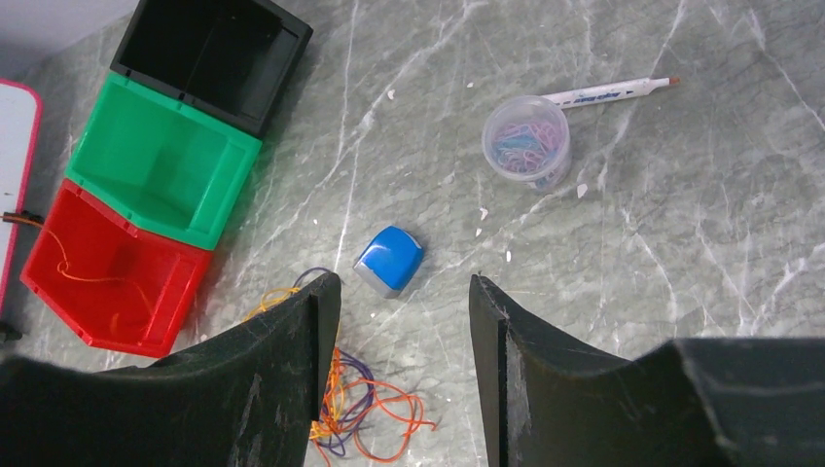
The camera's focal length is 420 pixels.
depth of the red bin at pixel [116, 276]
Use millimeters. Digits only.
504
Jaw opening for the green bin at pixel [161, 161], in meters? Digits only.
0.120
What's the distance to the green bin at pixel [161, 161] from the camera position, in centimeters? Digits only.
50.0
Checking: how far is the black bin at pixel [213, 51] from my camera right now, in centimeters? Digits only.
49.5
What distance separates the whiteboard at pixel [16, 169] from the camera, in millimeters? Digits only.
543
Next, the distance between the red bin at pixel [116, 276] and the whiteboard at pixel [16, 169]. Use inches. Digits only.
8.4
